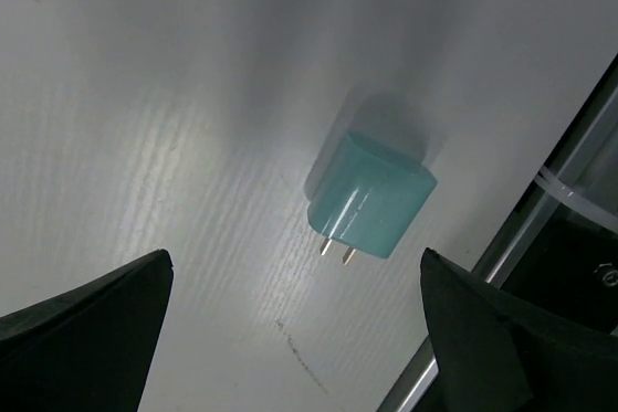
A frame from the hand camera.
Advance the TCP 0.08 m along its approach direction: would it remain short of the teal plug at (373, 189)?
no

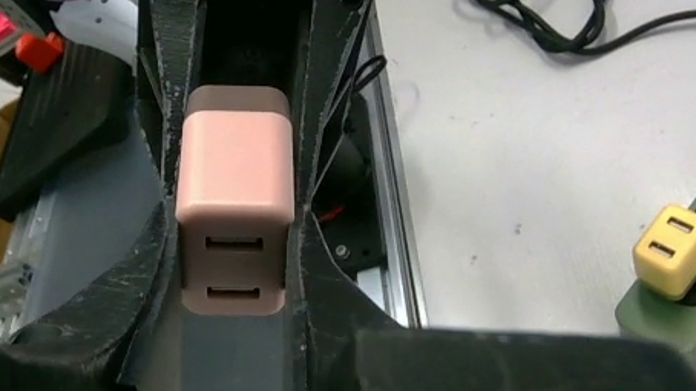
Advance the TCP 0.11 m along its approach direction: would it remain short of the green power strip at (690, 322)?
no

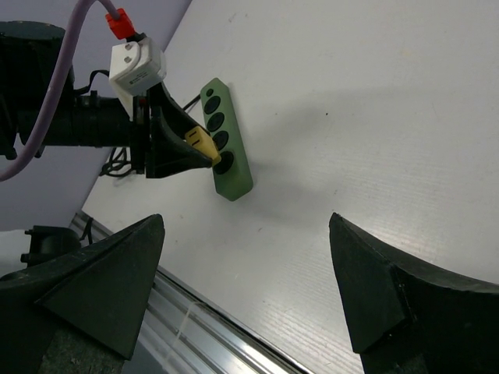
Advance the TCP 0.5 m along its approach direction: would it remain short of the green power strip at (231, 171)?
no

